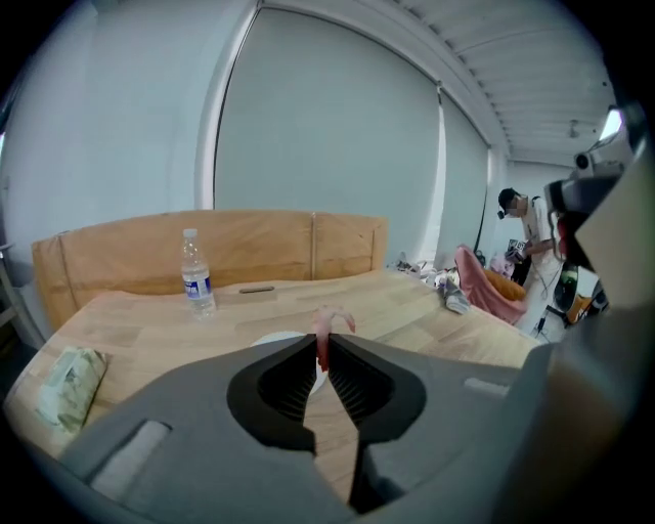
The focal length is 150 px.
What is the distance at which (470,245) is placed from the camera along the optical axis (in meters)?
1.902

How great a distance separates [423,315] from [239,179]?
2.961ft

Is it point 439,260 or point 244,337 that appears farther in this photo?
point 439,260

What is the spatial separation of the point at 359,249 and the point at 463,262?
109.6cm

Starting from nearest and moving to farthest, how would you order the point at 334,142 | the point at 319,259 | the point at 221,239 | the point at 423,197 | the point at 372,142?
the point at 221,239 → the point at 319,259 → the point at 334,142 → the point at 372,142 → the point at 423,197

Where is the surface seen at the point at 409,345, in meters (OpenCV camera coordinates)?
(0.190, 0.196, 0.303)

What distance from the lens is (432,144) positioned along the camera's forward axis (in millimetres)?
1064

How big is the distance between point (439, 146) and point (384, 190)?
0.951 metres

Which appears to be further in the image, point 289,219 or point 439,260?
point 439,260

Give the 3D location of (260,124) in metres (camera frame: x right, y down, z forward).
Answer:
(-0.317, -0.652, 0.562)

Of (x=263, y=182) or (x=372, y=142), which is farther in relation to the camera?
(x=372, y=142)

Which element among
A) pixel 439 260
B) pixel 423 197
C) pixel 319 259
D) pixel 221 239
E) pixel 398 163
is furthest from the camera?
pixel 439 260

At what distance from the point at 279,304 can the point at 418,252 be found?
4.591 feet

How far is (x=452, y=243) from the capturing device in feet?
5.209

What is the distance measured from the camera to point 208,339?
10.62 inches

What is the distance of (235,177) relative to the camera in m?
0.597

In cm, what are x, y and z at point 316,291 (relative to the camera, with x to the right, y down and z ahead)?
(-3.5, 10.9, 53.6)

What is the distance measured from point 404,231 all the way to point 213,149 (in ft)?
4.520

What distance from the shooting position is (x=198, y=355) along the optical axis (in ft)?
0.732

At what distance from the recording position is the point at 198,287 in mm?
296

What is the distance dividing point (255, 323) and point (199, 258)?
20.8 cm

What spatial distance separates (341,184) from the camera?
847 mm

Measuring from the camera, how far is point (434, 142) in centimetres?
106.8
